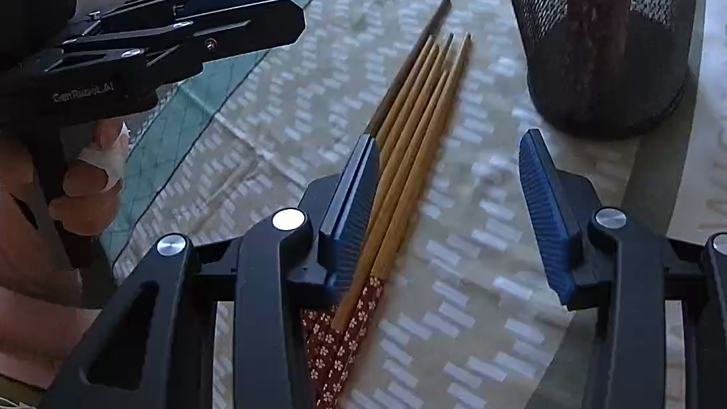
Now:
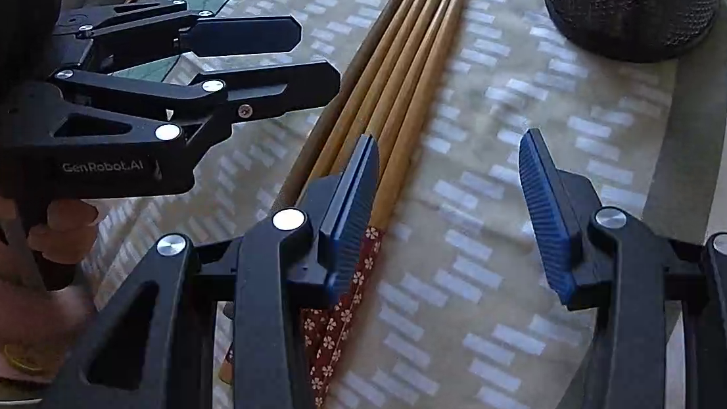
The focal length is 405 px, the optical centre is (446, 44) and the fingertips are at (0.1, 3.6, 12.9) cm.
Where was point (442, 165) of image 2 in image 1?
[433, 228]
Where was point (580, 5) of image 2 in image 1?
[551, 94]
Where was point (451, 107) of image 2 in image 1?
[443, 179]
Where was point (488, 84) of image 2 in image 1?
[474, 159]
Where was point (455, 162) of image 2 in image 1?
[444, 226]
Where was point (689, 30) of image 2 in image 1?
[649, 112]
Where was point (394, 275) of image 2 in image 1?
[392, 315]
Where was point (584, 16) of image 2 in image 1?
[554, 102]
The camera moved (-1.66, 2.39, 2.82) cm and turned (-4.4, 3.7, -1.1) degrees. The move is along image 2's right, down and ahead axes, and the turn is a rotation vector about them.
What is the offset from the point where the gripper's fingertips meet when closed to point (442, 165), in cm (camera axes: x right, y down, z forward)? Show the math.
In image 1: (433, 228)
Lens distortion: small
Corrected for the turn = (433, 228) rotated by (4.4, -3.7, 1.1) degrees = (404, 192)
Disparity in x = 404 - 442 = -38 px
Pixels from centre = 404 - 446 = -42 px
Depth = (focal length × move right - pixels from centre × move ahead) / disparity = (405 × (-1.66) - (-42) × 2.82) / (-38) = (-672.3 - (-118.44)) / (-38) = -553.86 / (-38) = 14.6 cm
Right of the camera = (x - centre x) × depth / focal length = (442 - 446) × 14.6 / 405 = -0.1 cm
Down from the camera = (y - centre y) × depth / focal length = (165 - 44) × 14.6 / 405 = 4.4 cm
Offset = (right, down, depth) - fingertips = (-0.1, 4.4, 14.6) - (0.1, 3.6, 12.9) = (-0.2, 0.8, 1.7) cm
Is that point where the fingertips would close? maybe
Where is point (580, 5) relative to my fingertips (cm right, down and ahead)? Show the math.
In image 1: (551, 94)
Lens distortion: small
Corrected for the turn = (551, 94) rotated by (4.4, -3.7, 1.1) degrees = (522, 64)
Disparity in y = 64 - 5 = 59 px
Pixels from centre = 64 - 44 = 20 px
Depth = (focal length × move down - pixels from centre × move ahead) / disparity = (405 × 2.39 - 20 × 2.82) / 59 = (967.95 - 56.4) / 59 = 911.55 / 59 = 15.4 cm
Right of the camera ≈ 5.3 cm
Down from the camera ≈ -1.6 cm
Offset = (right, down, depth) - fingertips = (5.3, -1.6, 15.4) - (0.1, 3.6, 12.9) = (5.2, -5.2, 2.5) cm
Is that point where the fingertips would close? no
